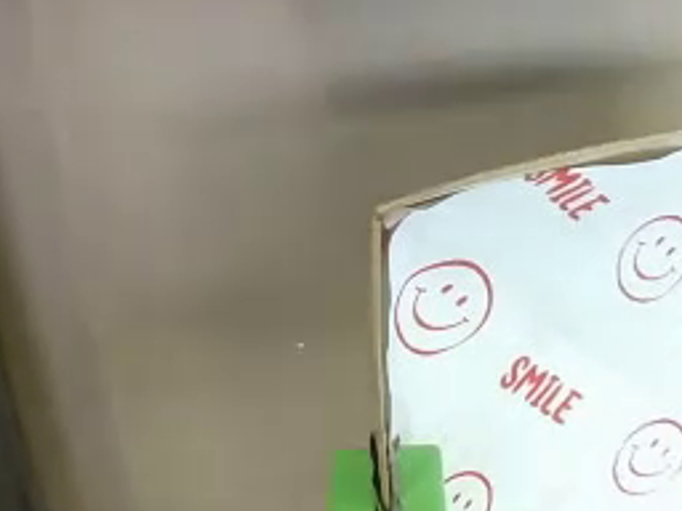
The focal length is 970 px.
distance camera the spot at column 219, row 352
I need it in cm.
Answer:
27.2 cm
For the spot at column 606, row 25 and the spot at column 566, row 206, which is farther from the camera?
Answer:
The spot at column 606, row 25
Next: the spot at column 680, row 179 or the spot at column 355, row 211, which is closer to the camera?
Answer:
The spot at column 680, row 179
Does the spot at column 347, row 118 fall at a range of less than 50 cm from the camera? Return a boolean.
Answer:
True
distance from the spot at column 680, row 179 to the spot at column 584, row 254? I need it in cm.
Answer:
2.2 cm
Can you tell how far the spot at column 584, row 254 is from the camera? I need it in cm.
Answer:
16.0 cm
